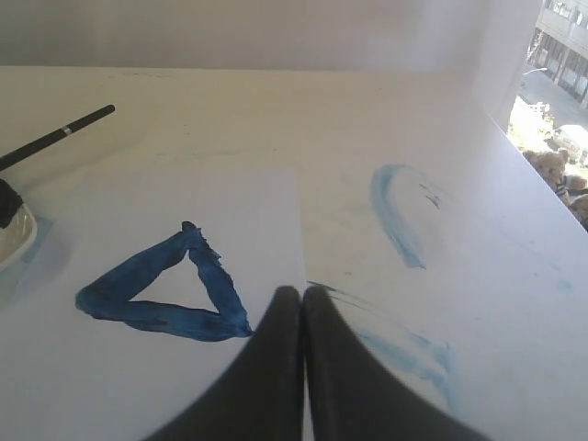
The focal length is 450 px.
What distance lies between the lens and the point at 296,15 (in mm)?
736

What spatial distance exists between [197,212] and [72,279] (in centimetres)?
11.7

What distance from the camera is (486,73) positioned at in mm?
799

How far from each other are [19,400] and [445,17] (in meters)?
0.75

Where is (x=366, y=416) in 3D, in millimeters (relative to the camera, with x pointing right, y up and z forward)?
(10, -30, 64)

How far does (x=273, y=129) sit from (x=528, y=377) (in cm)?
37.3

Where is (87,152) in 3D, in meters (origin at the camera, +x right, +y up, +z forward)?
(-0.223, 0.052, 0.496)

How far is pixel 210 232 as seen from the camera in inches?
15.44

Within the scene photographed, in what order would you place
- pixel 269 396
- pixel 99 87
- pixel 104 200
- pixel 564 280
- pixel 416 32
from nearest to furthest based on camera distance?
pixel 269 396
pixel 564 280
pixel 104 200
pixel 99 87
pixel 416 32

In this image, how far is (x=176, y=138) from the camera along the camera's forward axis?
0.53m

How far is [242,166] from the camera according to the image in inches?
18.92

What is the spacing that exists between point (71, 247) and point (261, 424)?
35.7cm

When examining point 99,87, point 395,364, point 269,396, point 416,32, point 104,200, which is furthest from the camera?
point 416,32

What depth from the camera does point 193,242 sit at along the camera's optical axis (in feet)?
1.25

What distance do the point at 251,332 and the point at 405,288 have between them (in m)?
0.12

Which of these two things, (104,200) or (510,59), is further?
(510,59)

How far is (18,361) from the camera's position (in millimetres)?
287

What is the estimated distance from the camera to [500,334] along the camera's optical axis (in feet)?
1.02

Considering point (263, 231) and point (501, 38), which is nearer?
point (263, 231)

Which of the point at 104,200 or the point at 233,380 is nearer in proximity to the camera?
the point at 233,380

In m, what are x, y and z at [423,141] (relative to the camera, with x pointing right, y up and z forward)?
(0.154, 0.069, 0.535)

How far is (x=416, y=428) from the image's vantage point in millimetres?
60

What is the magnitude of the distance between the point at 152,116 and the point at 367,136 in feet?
0.89
